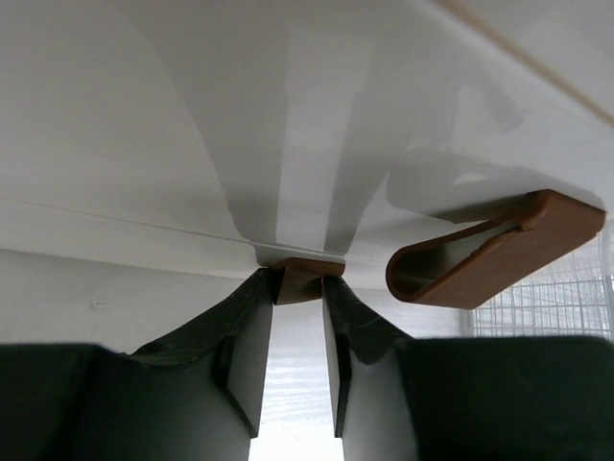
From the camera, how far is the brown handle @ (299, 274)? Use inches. 5.4 inches
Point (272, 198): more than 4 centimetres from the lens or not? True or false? true
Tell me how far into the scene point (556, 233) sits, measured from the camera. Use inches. 2.5 inches
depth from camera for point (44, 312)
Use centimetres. 13.7 centimetres
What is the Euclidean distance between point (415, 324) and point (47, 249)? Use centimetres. 19.5 centimetres
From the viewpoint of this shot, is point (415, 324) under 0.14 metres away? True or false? false
